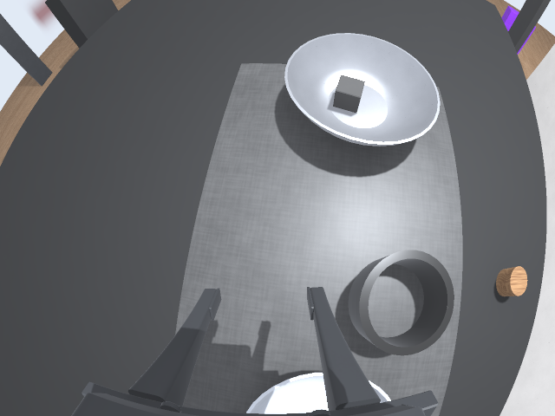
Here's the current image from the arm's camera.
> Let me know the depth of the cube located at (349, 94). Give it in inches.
10.4 in.
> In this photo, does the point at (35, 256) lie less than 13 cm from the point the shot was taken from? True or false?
False.
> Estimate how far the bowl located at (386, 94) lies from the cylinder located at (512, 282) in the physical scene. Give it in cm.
28.2 cm.
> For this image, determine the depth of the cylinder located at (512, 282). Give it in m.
0.191 m.
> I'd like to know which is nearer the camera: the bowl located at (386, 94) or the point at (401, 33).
The bowl located at (386, 94).
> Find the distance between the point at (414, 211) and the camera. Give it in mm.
253 mm.
